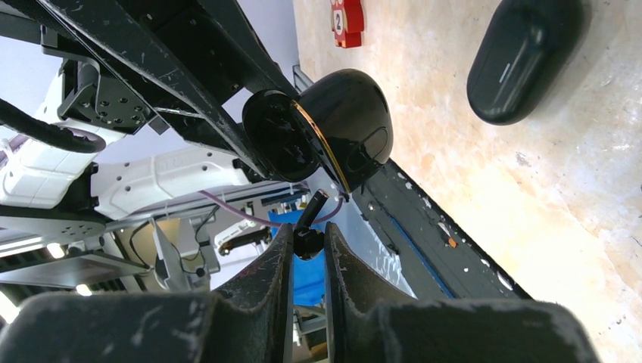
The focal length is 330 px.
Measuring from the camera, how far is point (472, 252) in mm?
241

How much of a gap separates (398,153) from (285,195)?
0.576 metres

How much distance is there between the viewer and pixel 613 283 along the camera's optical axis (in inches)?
5.72

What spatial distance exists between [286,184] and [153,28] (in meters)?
0.691

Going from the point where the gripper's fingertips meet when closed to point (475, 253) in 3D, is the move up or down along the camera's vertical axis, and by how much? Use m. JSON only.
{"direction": "down", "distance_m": 0.031}

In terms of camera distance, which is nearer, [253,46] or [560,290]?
[253,46]

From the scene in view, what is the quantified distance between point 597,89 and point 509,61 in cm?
3.6

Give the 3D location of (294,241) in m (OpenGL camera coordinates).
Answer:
(-0.010, -0.021, -0.116)

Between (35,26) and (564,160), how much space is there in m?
0.319

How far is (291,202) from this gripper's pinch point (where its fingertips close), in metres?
0.753

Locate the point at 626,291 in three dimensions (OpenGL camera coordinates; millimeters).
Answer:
(133, -47, -141)

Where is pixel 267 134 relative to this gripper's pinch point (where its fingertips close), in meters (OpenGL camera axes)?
(-0.017, 0.040, 0.018)

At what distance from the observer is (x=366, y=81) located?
0.366 feet

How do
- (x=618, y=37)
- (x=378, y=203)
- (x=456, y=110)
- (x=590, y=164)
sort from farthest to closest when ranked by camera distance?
(x=378, y=203), (x=456, y=110), (x=590, y=164), (x=618, y=37)

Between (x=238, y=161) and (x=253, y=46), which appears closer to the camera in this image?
(x=253, y=46)

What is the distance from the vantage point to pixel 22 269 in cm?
66.2

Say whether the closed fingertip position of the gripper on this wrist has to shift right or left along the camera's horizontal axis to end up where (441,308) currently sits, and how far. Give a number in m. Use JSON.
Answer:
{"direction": "right", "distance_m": 0.016}

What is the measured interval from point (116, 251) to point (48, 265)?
0.136 meters

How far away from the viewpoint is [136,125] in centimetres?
29.0

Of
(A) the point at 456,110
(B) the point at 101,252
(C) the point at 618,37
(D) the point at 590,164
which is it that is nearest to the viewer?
(C) the point at 618,37

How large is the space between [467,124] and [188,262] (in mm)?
880

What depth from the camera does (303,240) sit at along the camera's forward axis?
0.117 m

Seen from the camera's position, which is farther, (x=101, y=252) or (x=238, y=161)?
(x=101, y=252)

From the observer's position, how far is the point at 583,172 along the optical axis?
14.7cm

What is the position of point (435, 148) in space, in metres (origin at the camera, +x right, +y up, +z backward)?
(0.091, 0.028, -0.261)

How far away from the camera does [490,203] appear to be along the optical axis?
0.694 feet

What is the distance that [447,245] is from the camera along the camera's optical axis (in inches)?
10.70
